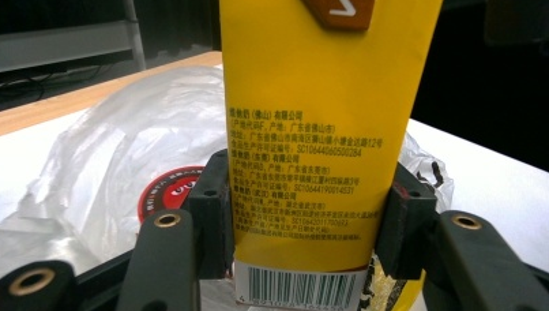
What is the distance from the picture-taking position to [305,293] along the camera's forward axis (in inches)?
3.58

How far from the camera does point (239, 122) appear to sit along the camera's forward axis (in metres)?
0.070

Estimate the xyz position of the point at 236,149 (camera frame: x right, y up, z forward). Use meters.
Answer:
(-0.010, 0.002, 0.074)

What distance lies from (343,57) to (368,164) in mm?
28

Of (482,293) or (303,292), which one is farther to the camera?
(303,292)

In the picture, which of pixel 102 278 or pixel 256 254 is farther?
pixel 256 254

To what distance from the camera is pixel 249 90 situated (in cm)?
6.7

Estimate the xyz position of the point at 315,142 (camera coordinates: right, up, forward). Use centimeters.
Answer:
(1.0, 0.3, 7.1)

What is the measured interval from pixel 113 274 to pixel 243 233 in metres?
0.033

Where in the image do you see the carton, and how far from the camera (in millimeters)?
[316, 127], 70 millimeters

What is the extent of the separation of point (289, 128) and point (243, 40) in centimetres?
2.2

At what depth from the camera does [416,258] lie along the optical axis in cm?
7.0

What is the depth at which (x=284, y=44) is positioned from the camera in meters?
0.062

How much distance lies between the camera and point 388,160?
0.076m

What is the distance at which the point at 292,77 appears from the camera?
6.5 cm

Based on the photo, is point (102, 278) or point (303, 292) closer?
point (102, 278)

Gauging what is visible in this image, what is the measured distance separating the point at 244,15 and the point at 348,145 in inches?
1.48

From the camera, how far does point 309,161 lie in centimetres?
7.3
